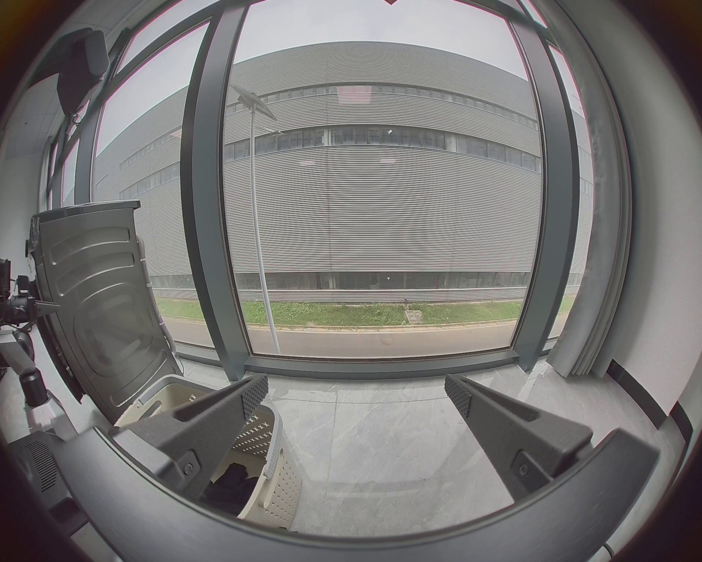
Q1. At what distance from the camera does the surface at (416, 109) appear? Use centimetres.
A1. about 52.4 cm

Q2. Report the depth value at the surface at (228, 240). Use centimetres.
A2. about 70.7 cm

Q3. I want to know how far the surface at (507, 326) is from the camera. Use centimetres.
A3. about 81.3 cm

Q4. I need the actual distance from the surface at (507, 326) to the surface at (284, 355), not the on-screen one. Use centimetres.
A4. about 116.0 cm

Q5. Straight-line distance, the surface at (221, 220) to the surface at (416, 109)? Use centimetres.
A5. about 86.6 cm

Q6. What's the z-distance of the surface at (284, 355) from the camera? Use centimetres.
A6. about 88.0 cm

